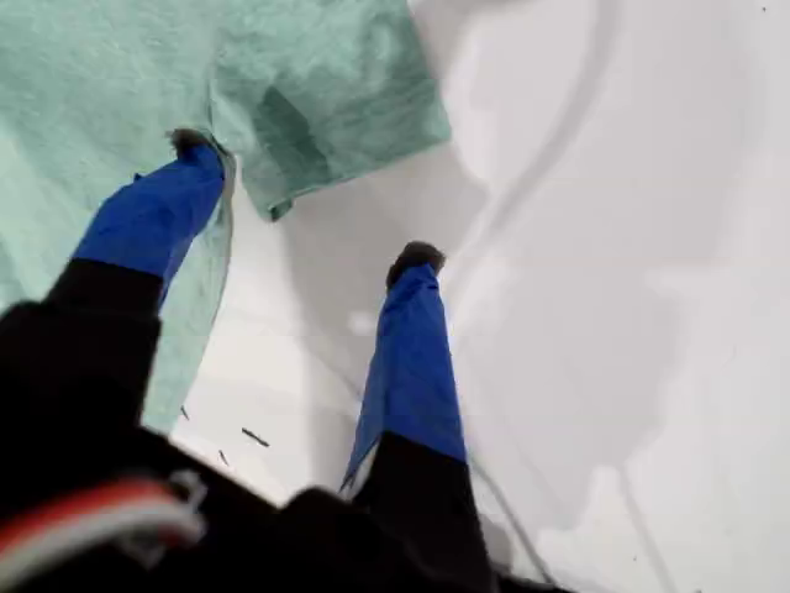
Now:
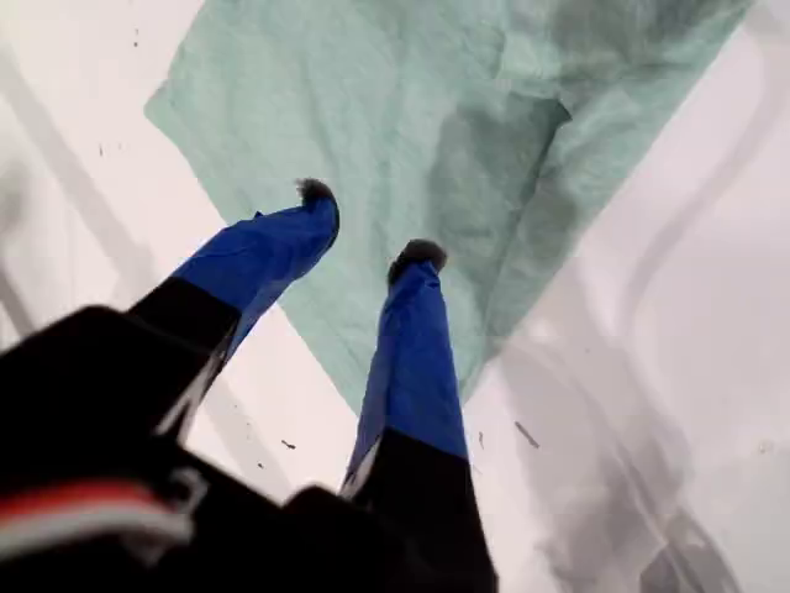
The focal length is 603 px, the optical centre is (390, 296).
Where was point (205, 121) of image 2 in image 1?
out of view
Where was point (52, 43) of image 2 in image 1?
out of view
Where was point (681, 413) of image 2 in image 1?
[332, 341]
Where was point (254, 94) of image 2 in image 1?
out of view
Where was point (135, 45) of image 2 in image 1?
out of view
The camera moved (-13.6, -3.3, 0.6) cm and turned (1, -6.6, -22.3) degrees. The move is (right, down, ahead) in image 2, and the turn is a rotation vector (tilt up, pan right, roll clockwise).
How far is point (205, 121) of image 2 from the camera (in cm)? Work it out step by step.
Match in image 1: out of view, so can't triangulate
Depth by eye ≈ 37.8 cm
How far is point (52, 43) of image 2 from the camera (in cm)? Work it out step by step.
Match in image 1: out of view, so can't triangulate
Depth by eye ≈ 42.7 cm
